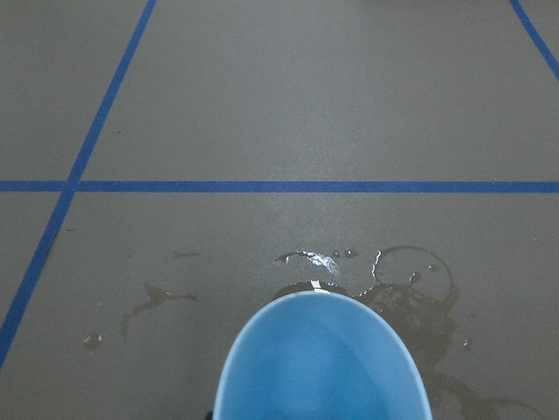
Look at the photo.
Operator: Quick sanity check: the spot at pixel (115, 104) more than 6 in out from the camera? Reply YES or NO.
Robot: YES.
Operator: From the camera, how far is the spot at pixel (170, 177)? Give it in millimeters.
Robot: Its depth is about 295 mm.
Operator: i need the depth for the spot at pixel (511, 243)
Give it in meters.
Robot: It's about 0.26 m away.
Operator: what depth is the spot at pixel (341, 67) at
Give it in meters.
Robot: Roughly 0.37 m.
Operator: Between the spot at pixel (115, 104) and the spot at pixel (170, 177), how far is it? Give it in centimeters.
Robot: Around 10 cm.
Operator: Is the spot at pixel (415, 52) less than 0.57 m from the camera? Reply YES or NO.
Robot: YES.
